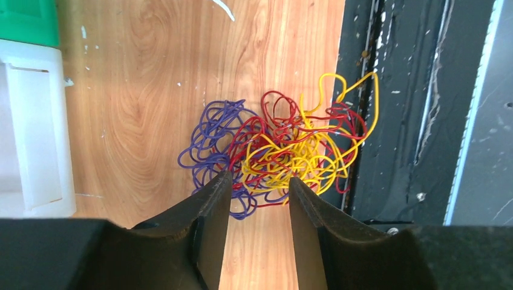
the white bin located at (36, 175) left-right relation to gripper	left
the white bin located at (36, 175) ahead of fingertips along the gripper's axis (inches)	0.5
